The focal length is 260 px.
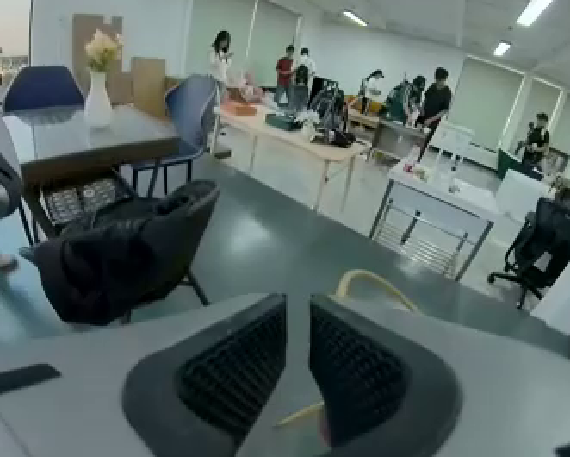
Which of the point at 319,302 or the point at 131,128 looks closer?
the point at 319,302

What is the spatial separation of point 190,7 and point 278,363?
16.838 feet

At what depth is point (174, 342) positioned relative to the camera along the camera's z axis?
0.260 feet

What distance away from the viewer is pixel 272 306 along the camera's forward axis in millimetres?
108

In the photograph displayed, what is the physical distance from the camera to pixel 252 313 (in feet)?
0.338

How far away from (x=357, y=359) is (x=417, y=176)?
67.05 inches

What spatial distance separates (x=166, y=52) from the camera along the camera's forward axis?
11.549 feet

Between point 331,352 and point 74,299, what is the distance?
1.665 ft

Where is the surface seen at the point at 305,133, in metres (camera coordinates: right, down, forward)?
(0.169, -0.783, 2.052)

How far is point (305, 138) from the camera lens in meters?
2.015

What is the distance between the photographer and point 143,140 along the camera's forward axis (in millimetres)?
826

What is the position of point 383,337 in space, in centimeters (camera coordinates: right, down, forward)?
(2.9, 3.4, 7.6)

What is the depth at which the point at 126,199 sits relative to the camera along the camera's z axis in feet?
2.340

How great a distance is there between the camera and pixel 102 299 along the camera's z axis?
0.443 meters

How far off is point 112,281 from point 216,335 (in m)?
0.468

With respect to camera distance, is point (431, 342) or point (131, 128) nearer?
point (431, 342)

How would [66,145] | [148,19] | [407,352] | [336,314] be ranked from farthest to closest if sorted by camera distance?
[148,19] → [66,145] → [336,314] → [407,352]

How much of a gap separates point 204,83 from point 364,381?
5.228ft

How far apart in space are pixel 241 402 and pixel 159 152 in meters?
0.970

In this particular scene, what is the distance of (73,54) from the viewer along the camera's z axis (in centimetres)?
250.4

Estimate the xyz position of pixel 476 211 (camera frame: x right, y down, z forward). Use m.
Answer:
(1.150, -0.056, 1.353)

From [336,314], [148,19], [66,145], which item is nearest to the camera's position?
[336,314]

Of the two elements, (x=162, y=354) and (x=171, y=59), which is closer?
(x=162, y=354)
